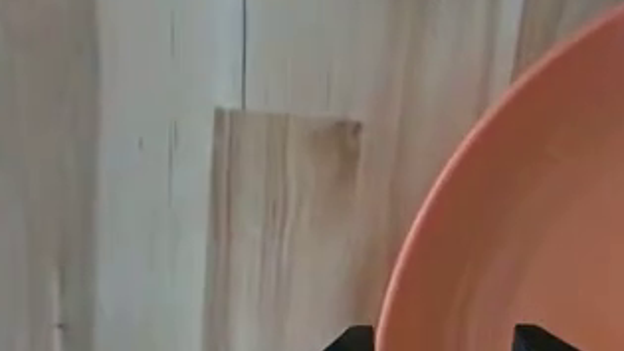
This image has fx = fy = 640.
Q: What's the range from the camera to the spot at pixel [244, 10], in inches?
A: The z-distance from the camera to the spot at pixel [244, 10] is 7.8in.
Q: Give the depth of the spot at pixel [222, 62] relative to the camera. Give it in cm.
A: Relative to the camera, the spot at pixel [222, 62] sits at a depth of 20.1cm.
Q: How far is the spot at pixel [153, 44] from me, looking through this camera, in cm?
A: The depth of the spot at pixel [153, 44] is 19.9cm.
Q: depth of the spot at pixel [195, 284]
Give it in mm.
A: The range from the camera to the spot at pixel [195, 284] is 211mm.
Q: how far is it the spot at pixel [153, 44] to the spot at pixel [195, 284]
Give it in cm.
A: The direct distance between the spot at pixel [153, 44] and the spot at pixel [195, 284] works out to 7.4cm.
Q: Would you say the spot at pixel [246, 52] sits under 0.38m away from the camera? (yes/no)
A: yes
